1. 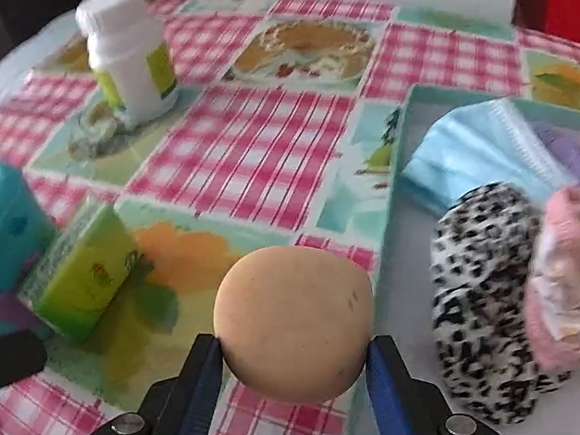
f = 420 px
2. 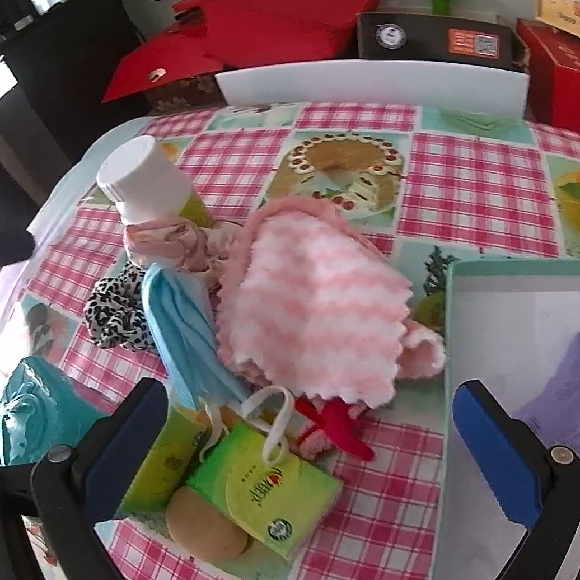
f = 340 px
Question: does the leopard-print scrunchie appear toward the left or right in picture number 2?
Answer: left

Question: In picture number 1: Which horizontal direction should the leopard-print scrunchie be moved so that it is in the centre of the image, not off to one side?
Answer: left

